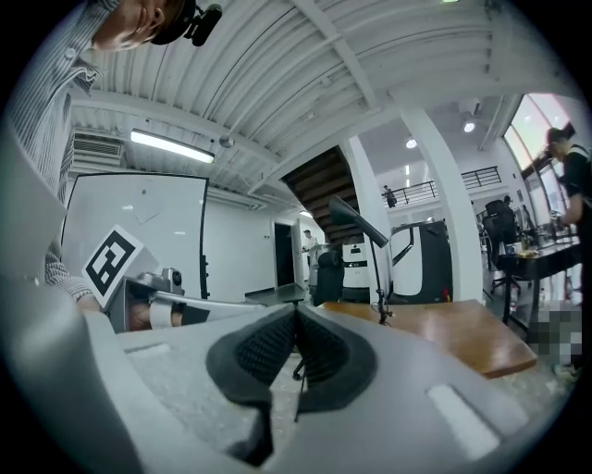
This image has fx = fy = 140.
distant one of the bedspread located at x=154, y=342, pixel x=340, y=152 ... Not visible
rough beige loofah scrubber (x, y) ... Not in the image
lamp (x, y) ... x=361, y=221
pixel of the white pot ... Not found
